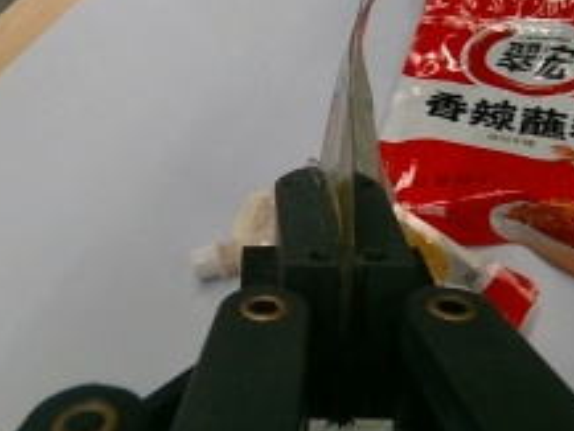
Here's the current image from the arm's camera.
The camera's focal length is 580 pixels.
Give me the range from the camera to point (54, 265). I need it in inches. It's 13.8in away.
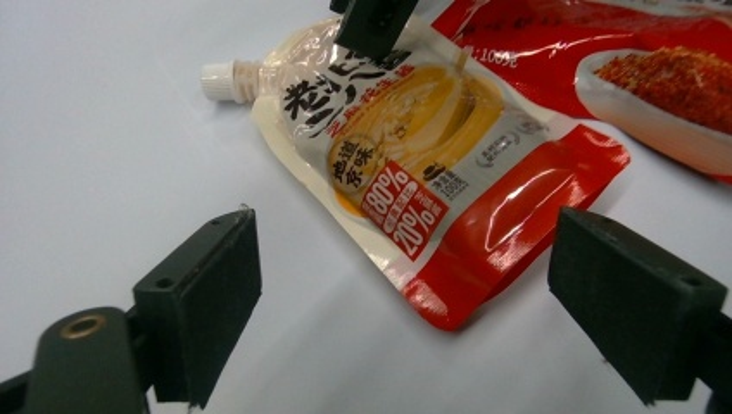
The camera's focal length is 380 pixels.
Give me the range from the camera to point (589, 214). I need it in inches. It's 3.4in away.
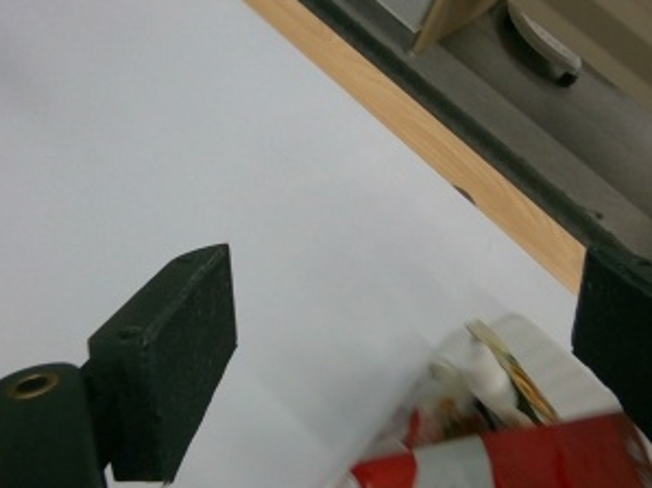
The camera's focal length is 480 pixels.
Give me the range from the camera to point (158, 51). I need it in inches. It's 18.4in away.
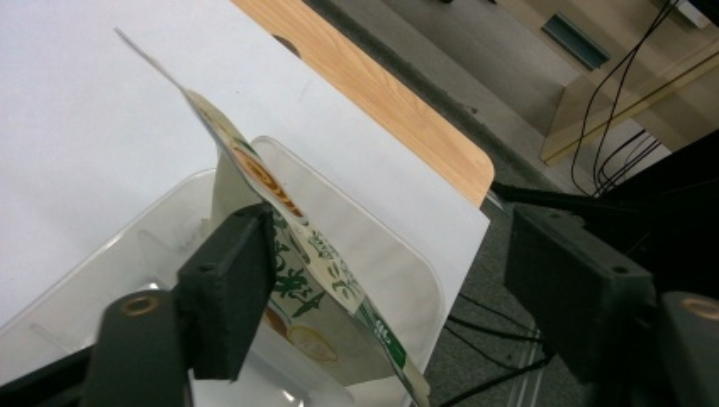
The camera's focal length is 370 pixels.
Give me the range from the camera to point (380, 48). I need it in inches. It's 52.7in away.
